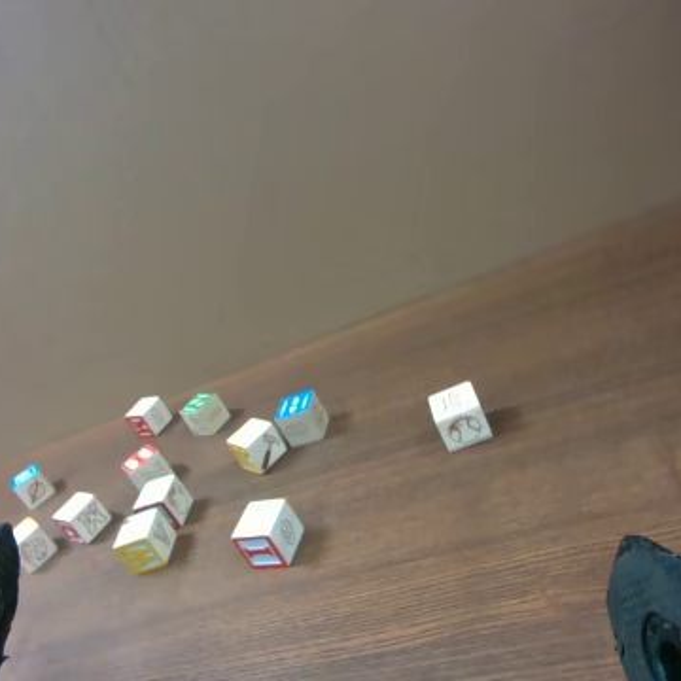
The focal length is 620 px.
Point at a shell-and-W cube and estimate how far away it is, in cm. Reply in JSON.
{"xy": [203, 413], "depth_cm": 56.9}
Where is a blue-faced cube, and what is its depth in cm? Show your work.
Position in the image: (301, 417)
Edges: (288, 395), (315, 441)
Apparent span = sqrt((315 - 288)**2 + (441 - 395)**2) = 53 px
Real span ~ 4.2 cm
Distance from the camera = focal length * real span / apparent span = 620 * 4.2 / 53 = 49.1 cm
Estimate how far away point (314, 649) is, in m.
0.314
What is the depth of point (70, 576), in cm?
48.1
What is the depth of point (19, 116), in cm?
58.5
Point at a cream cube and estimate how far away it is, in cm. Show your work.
Position in the image: (267, 536)
Edges: (248, 504), (288, 564)
Apparent span = sqrt((288 - 248)**2 + (564 - 504)**2) = 72 px
Real span ~ 4.5 cm
Distance from the camera = focal length * real span / apparent span = 620 * 4.5 / 72 = 38.8 cm
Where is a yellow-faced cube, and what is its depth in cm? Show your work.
Position in the image: (144, 540)
Edges: (116, 550), (174, 531)
Apparent span = sqrt((174 - 116)**2 + (550 - 531)**2) = 61 px
Real span ~ 4.1 cm
Distance from the camera = focal length * real span / apparent span = 620 * 4.1 / 61 = 41.7 cm
